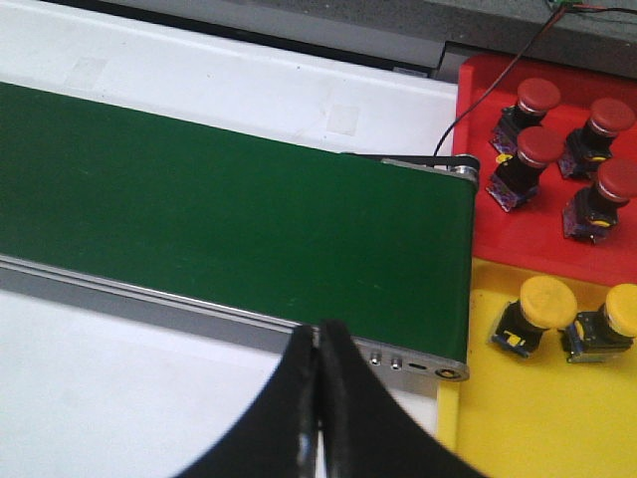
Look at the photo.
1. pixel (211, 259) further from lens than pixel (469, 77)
no
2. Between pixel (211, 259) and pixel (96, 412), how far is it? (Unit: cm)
13.6
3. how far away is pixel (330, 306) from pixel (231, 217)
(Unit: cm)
9.9
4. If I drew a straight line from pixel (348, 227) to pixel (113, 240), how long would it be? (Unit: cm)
16.6
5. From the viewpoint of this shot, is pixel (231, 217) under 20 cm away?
no
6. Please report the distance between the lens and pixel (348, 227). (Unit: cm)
36.1
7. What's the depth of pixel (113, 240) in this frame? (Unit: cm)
34.4
